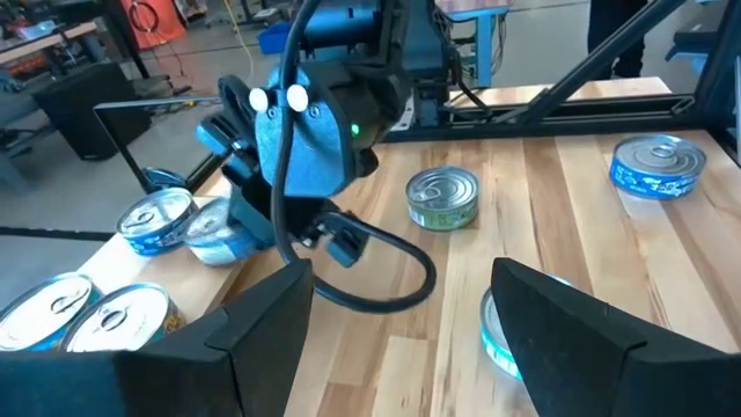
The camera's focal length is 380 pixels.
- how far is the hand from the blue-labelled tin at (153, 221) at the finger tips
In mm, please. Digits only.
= 395
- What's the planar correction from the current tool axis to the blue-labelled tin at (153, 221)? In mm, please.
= left by 255, down by 96
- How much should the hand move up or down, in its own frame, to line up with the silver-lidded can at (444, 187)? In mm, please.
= down by 68
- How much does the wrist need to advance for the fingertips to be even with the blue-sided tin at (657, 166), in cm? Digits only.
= 30.1
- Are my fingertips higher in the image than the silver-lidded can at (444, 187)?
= Nope
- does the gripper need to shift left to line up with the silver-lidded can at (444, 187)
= Nope
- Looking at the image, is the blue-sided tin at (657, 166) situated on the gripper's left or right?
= right
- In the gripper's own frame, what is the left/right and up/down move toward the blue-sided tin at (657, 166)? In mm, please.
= right by 298, down by 36
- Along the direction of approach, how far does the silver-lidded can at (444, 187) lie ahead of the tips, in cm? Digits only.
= 32.9
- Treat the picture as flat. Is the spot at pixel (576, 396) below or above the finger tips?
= Below
